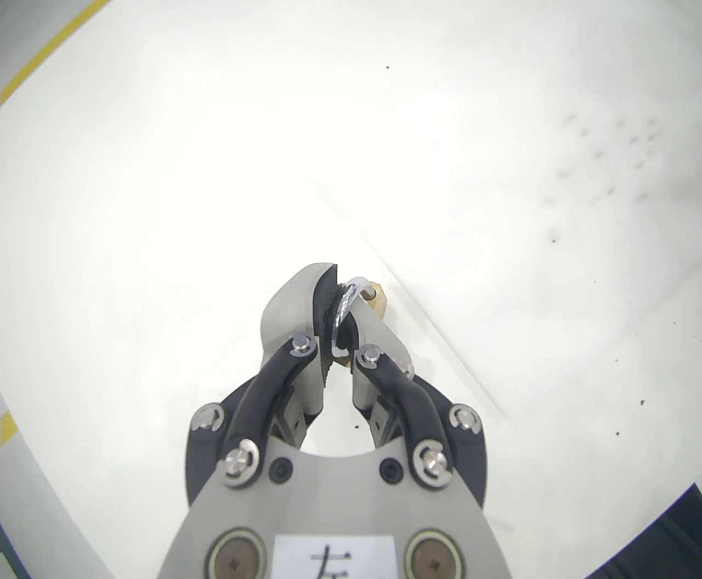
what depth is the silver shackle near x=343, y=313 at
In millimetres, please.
104 millimetres
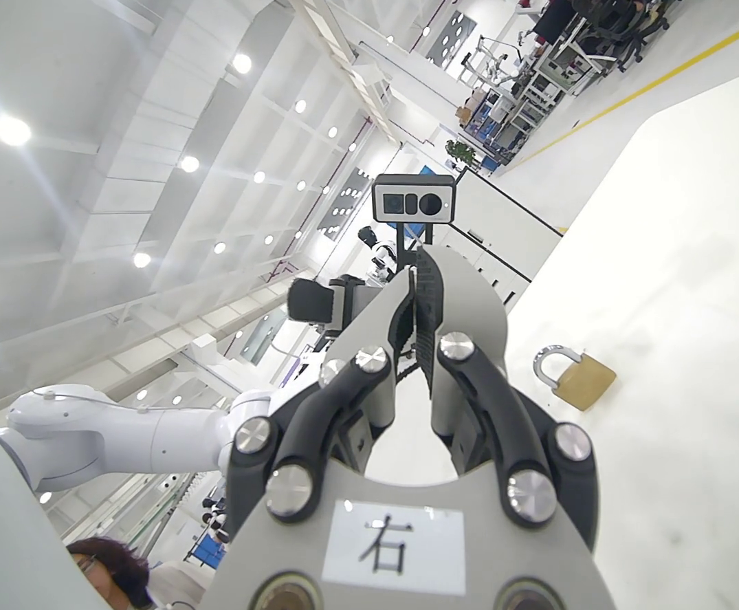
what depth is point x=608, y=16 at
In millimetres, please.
2661 millimetres
